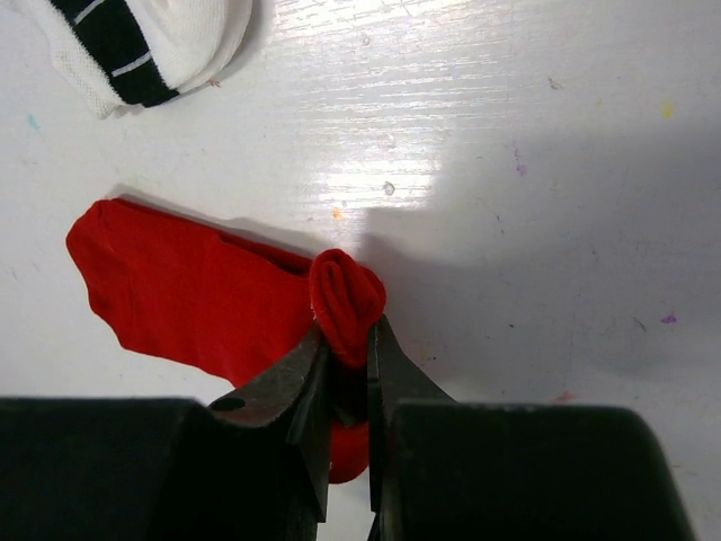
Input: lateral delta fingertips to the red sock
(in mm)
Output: left 63 millimetres
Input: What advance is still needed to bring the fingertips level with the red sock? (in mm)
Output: roughly 23 millimetres
